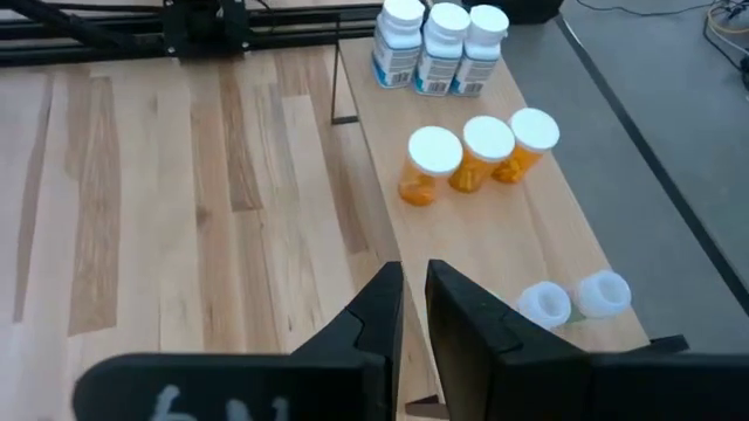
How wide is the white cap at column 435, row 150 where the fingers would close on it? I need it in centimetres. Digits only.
4.4
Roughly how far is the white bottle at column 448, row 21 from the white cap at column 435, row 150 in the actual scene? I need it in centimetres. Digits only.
14.0
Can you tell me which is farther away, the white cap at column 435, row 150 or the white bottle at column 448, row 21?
white bottle
